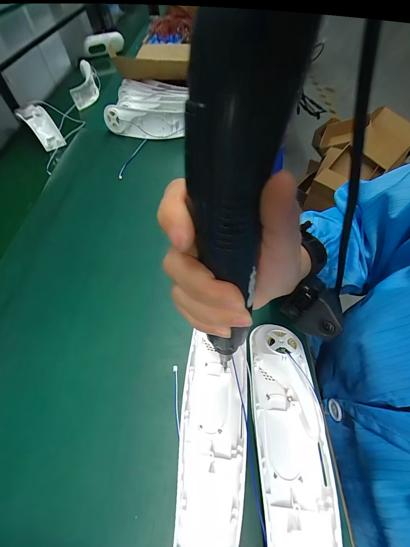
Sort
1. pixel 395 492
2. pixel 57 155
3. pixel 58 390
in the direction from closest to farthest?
pixel 395 492
pixel 58 390
pixel 57 155

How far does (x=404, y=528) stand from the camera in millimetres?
168

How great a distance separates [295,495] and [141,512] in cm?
11.9

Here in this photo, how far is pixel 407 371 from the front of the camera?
0.170 metres

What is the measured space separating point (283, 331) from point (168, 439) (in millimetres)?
146

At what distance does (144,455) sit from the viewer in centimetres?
21.8

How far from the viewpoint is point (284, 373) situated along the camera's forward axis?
0.723 feet

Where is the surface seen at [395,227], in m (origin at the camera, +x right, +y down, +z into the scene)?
(0.177, -0.043, 0.235)

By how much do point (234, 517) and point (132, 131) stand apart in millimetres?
565

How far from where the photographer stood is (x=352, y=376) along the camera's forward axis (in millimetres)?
228

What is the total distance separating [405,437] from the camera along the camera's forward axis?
0.543 feet

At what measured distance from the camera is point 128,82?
20.30 inches

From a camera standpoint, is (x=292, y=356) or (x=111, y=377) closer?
(x=292, y=356)

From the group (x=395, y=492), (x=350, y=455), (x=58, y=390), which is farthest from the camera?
(x=58, y=390)

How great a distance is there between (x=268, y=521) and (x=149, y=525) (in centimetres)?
9.7

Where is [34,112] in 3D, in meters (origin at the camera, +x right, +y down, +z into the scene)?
(-0.351, -0.331, 0.519)

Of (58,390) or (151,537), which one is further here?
(58,390)

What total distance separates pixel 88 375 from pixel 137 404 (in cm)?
5.9

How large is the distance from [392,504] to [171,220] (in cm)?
24.0

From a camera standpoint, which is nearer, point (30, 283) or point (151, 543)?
point (151, 543)

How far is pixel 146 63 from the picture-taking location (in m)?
0.456

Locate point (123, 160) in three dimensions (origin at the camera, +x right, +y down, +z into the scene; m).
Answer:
(-0.148, -0.205, 0.458)

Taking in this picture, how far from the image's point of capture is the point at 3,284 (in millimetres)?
314
